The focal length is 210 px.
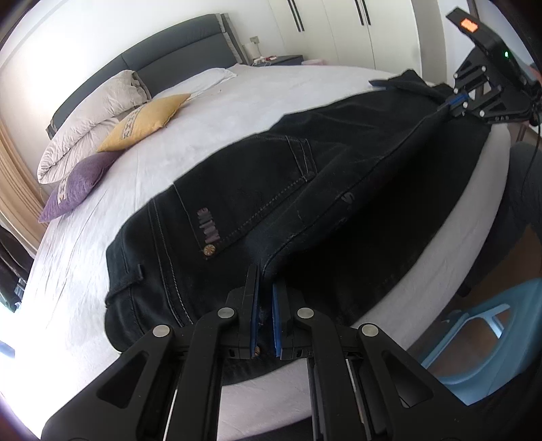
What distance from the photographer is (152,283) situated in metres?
0.157

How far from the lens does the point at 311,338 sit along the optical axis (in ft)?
0.217

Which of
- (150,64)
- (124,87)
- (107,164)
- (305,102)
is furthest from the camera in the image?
(150,64)

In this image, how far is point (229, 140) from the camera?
1.364 ft

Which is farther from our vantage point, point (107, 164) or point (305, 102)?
point (107, 164)

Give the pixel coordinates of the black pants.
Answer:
(305, 189)

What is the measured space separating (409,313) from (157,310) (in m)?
0.208

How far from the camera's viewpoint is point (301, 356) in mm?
65

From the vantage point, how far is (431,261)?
14.2cm

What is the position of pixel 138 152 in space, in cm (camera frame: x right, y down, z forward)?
(-48.4, -25.3, 64.7)

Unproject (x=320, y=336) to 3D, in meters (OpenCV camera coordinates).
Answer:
(0.020, 0.042, 0.064)

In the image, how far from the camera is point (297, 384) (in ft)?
0.396

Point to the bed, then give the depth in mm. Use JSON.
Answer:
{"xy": [210, 112], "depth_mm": 644}

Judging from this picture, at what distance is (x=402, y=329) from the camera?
0.394ft

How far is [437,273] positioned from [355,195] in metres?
0.112

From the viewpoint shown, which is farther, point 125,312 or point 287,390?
point 125,312

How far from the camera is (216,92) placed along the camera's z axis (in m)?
0.925

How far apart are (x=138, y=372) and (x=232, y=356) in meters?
0.037

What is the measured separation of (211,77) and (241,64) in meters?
0.385
